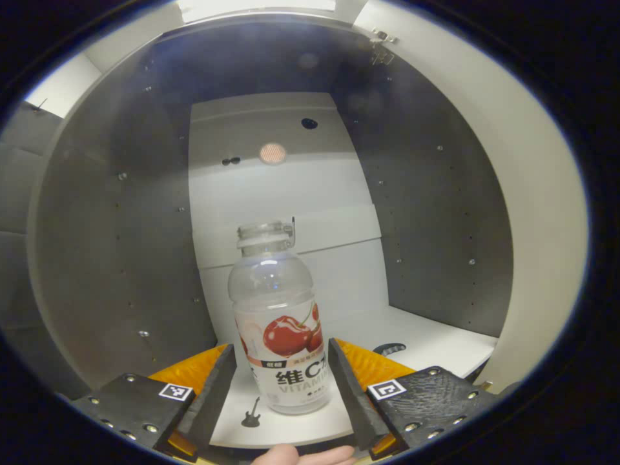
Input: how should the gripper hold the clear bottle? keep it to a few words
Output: gently, around its middle
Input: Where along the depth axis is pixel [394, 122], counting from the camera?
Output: 11.4 in.
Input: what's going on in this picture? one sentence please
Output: a clear plastic bottle with cherries on its label stands between the two jaws of a gripper, inside a space with grey side walls and a white back panel.
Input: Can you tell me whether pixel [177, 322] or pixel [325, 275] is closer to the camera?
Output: Pixel [177, 322].
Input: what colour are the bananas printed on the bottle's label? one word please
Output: cherries
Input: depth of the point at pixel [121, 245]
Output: 5.1 in.
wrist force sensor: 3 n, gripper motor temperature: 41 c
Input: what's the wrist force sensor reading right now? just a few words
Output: it reads 3 n
